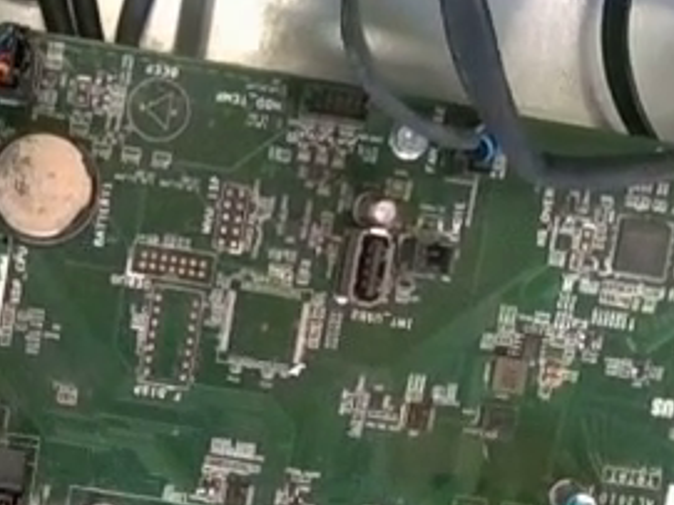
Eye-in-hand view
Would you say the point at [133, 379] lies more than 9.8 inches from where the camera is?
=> No.
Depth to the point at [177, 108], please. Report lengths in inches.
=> 7.9
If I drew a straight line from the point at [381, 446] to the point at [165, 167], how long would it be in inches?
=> 2.9
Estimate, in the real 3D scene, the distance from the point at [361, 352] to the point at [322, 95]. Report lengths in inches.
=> 2.1
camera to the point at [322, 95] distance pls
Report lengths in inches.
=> 7.9
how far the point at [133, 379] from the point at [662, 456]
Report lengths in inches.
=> 4.5
